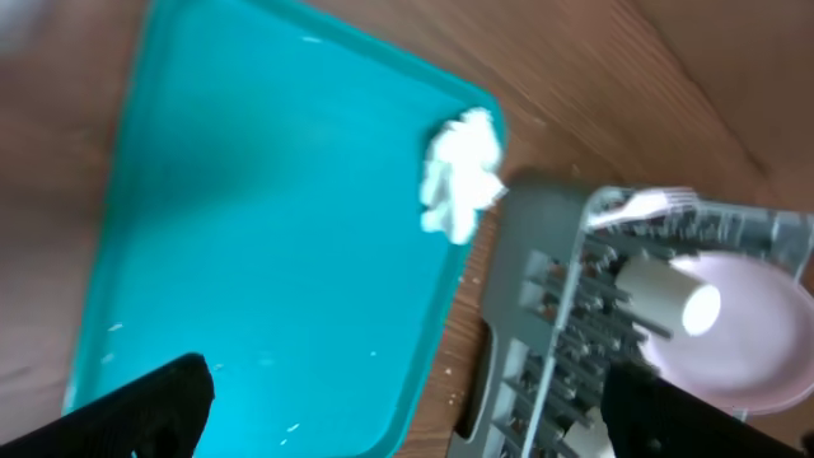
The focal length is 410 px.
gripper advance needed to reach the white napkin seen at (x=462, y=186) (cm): 28
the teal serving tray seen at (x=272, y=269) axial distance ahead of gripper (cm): 23
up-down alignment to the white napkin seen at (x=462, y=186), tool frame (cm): down by 6
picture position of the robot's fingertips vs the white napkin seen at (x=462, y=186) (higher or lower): lower
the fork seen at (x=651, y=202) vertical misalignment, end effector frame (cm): down by 8
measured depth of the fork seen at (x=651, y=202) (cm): 39
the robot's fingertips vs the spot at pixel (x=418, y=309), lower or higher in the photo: lower
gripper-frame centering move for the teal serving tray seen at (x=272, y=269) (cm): left by 11, down by 11
